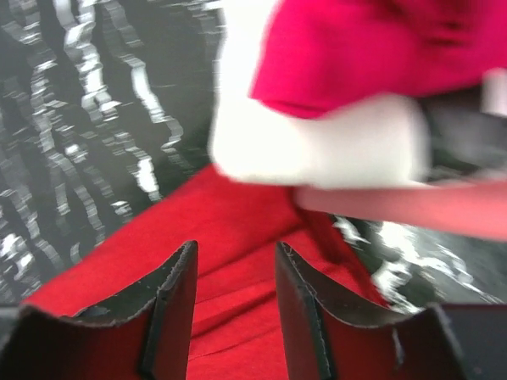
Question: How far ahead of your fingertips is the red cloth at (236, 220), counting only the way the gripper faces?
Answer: 2.7 inches

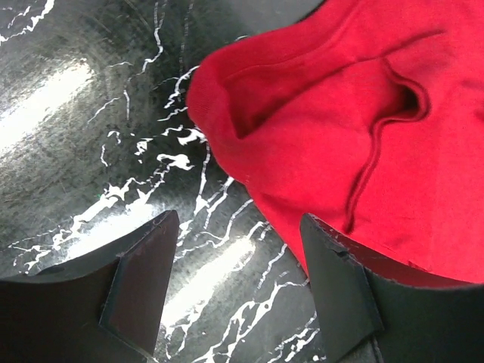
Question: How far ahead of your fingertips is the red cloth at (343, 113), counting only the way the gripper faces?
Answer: 4.0 inches

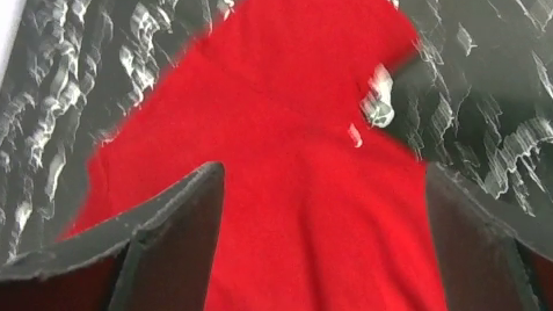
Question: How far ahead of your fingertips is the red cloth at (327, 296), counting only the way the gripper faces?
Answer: 2.2 inches

